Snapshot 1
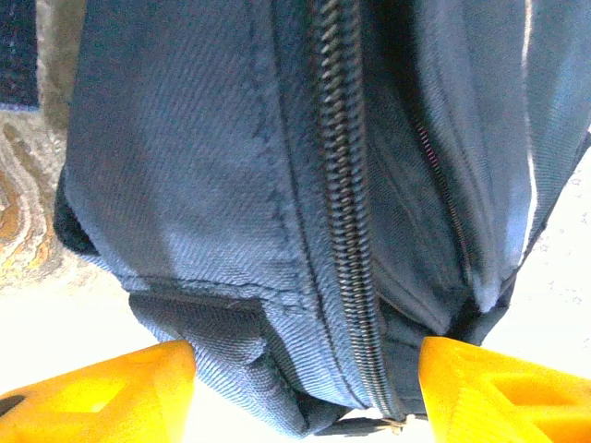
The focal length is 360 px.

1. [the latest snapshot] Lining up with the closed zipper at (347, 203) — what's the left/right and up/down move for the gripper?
Right: 0.01 m and up: 0.05 m.
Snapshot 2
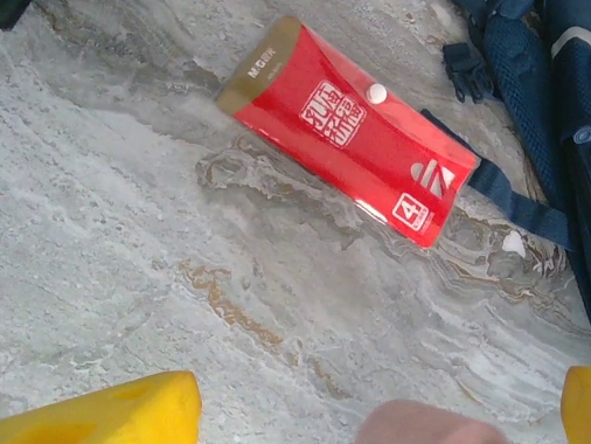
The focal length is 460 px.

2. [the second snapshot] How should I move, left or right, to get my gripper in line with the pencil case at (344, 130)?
Left.
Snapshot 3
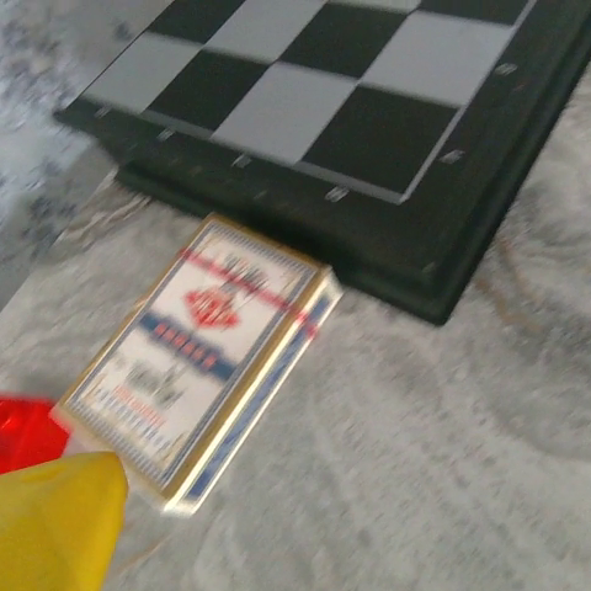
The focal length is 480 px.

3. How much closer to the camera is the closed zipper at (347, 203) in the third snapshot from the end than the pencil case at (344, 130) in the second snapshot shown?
0.23 m.
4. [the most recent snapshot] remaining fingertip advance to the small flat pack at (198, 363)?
0.06 m.
